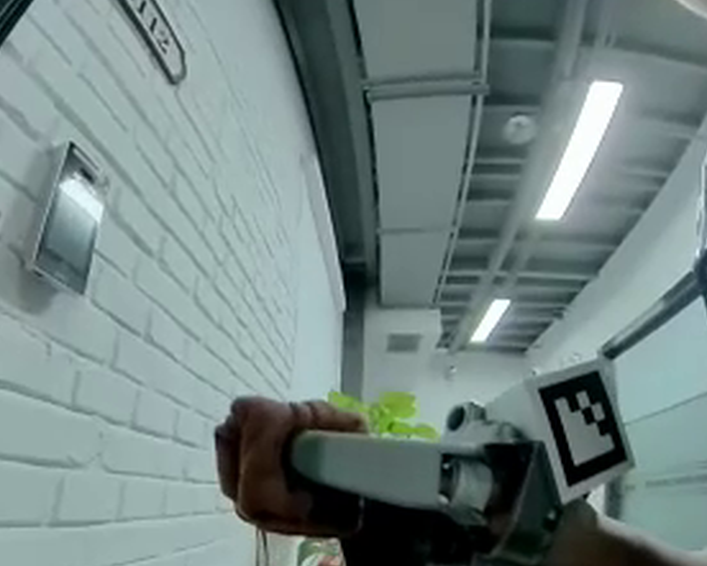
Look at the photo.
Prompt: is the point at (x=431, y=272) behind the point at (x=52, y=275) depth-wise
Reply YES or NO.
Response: YES

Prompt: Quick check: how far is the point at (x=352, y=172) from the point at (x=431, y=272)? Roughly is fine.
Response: about 4 ft

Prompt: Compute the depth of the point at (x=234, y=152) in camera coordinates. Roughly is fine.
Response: about 3 ft

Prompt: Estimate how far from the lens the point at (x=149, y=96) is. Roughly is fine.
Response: about 2 ft

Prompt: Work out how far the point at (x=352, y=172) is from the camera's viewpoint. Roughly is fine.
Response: about 11 ft

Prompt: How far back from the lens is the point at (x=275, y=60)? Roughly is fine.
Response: about 6 ft

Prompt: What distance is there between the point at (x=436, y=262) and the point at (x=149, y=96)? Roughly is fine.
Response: about 11 ft

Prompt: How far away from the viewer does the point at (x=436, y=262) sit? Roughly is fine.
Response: about 13 ft

